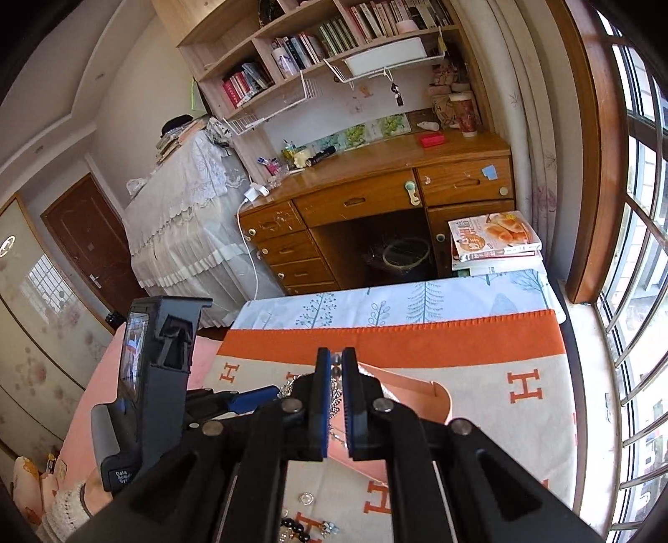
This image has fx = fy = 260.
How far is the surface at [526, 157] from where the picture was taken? 552 mm.
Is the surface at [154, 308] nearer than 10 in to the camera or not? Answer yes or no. Yes.
